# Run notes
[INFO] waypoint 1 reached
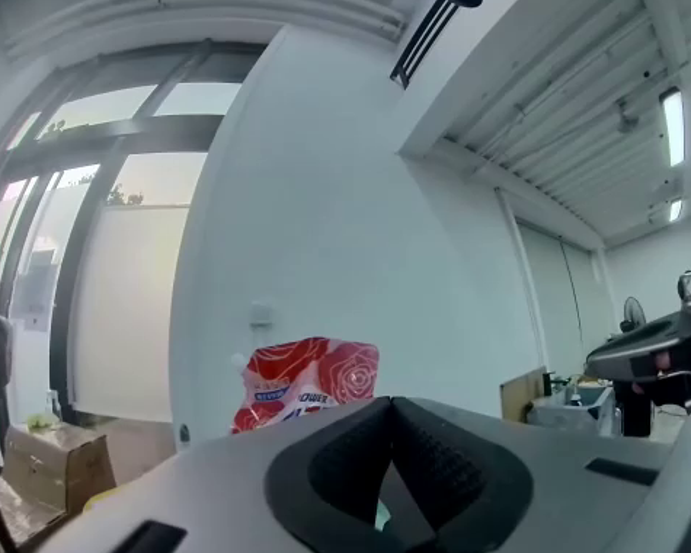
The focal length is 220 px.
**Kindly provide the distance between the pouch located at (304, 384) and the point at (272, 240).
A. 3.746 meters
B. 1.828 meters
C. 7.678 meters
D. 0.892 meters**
D. 0.892 meters

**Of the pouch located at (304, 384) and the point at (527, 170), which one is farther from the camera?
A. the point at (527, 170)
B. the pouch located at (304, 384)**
A. the point at (527, 170)

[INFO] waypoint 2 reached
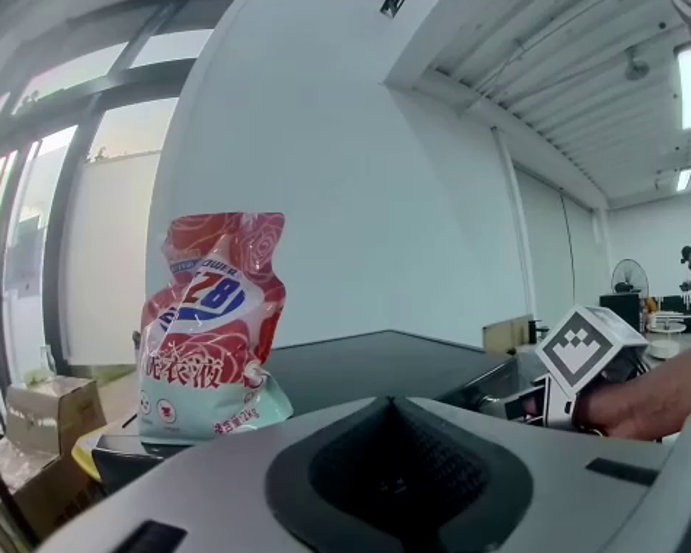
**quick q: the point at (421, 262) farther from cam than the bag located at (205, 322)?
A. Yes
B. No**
A. Yes

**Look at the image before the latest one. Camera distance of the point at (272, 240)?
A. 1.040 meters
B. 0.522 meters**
A. 1.040 meters

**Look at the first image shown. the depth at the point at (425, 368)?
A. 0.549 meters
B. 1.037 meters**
B. 1.037 meters

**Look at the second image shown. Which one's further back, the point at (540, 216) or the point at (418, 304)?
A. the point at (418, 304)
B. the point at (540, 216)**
B. the point at (540, 216)

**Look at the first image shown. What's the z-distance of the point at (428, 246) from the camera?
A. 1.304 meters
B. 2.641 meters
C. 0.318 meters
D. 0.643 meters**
A. 1.304 meters

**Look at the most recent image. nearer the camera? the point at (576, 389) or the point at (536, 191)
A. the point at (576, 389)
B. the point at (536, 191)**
A. the point at (576, 389)

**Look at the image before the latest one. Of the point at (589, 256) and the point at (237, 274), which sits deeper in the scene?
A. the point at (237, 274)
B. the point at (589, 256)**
B. the point at (589, 256)

